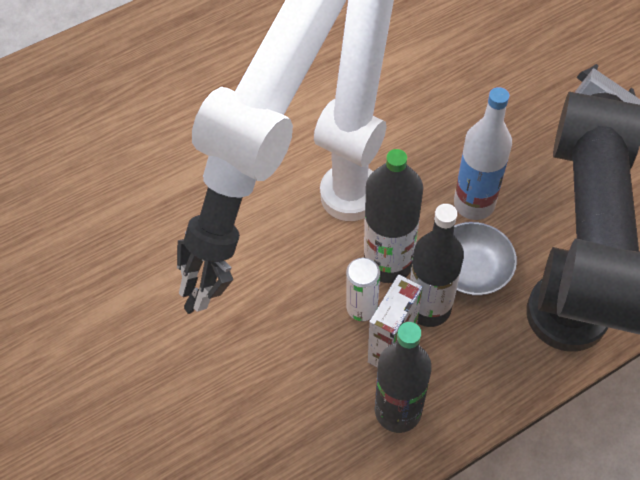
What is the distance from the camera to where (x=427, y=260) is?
127.0cm

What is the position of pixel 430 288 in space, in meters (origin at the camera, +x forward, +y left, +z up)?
(1.319, -0.171, -0.075)

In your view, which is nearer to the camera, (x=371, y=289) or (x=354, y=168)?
(x=371, y=289)

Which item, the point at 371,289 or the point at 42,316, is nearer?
the point at 371,289

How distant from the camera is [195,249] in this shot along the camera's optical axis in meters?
1.08

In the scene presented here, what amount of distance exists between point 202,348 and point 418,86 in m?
0.68

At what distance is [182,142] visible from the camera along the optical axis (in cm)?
165.0

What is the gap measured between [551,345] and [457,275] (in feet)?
0.76

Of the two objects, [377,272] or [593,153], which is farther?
[377,272]

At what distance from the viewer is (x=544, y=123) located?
5.402 ft

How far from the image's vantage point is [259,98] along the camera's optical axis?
1002mm

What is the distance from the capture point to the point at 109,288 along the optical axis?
58.83 inches

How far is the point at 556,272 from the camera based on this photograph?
1308 millimetres

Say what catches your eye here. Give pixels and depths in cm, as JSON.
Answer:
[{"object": "bottle", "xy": [484, 160], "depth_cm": 138.6}]

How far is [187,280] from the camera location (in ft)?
3.75

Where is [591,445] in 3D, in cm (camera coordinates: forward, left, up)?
(209.5, -66.6, -50.4)

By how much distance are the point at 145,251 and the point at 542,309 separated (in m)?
0.69

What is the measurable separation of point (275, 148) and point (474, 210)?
1.962 feet
